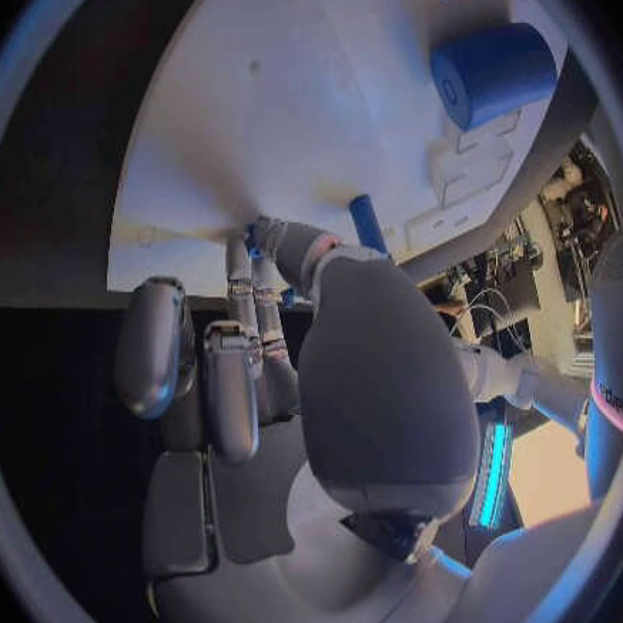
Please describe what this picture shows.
A fisheye view shows grey robotic parts, including a hand whose fingers reach a pale table, with blue objects on the table and cluttered equipment in the background.
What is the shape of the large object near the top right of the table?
It is cylindrical.
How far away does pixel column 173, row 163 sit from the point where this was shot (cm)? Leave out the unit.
6.5
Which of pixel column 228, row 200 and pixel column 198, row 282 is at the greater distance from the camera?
pixel column 198, row 282
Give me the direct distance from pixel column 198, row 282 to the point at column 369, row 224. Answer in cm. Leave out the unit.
16.5
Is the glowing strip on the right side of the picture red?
No, the glowing strip is cyan.
